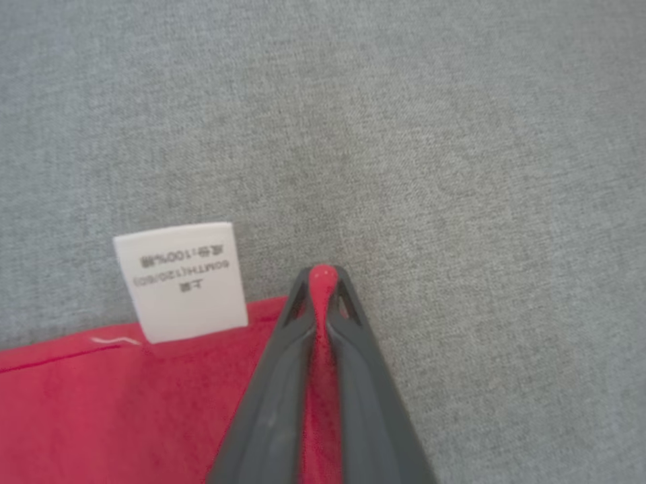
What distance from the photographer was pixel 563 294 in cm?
11.1

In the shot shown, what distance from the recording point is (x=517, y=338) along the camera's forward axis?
0.108m

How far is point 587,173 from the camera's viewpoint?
119 mm

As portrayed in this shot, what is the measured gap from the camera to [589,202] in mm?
117

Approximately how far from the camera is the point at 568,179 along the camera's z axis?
0.118m
